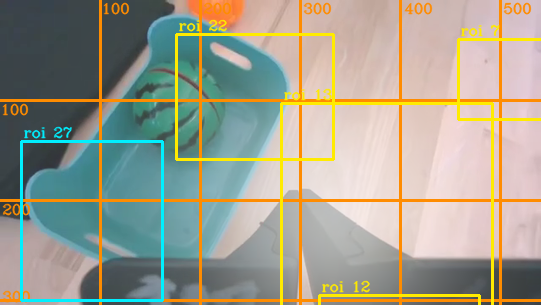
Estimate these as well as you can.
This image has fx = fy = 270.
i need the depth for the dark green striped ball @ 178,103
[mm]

162

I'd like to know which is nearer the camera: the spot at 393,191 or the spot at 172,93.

spot at 172,93

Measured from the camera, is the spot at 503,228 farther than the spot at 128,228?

Yep

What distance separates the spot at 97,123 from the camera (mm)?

209

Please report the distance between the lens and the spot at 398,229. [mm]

229

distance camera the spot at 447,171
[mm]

251

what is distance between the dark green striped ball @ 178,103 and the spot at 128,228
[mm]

97

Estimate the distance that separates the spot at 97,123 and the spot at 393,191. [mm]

247

